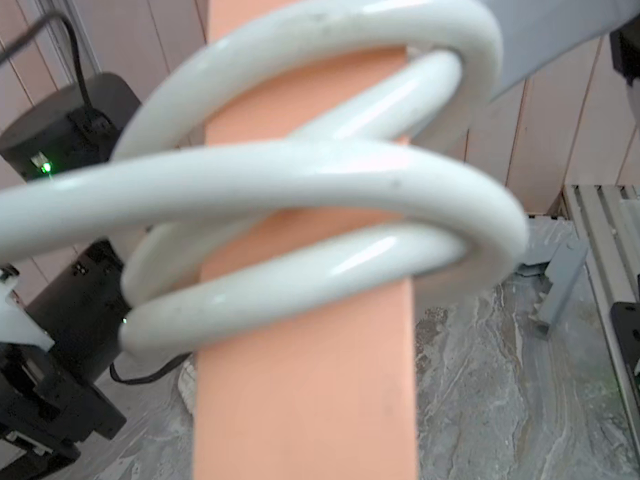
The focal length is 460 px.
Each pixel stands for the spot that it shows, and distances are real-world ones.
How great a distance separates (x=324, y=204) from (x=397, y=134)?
0.051 ft

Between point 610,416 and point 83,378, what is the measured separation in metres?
0.460

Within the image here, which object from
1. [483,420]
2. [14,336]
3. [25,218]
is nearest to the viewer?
[25,218]

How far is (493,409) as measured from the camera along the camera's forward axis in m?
0.463

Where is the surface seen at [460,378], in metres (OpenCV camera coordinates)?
(0.146, 0.136, 0.491)

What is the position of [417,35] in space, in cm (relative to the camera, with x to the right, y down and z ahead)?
(1.4, -2.7, 6.7)

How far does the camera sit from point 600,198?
66.7cm

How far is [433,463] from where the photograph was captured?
1.420ft

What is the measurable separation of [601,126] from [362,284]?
0.693m

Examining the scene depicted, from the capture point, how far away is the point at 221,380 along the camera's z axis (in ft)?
0.203

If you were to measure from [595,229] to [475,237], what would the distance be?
0.649 metres

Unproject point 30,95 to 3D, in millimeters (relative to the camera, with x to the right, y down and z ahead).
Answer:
(-401, -186, 625)

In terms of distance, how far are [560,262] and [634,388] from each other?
0.486 ft

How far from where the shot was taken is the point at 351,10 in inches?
2.50

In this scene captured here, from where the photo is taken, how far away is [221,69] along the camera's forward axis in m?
0.065

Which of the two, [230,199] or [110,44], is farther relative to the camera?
[110,44]

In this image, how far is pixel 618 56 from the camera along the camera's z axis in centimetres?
27.5

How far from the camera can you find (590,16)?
20.9 centimetres

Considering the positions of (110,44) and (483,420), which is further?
(110,44)

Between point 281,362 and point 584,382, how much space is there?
0.507 meters

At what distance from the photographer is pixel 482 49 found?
71 millimetres

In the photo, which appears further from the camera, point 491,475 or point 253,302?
point 491,475

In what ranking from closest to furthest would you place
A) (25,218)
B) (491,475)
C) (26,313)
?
(25,218) < (26,313) < (491,475)
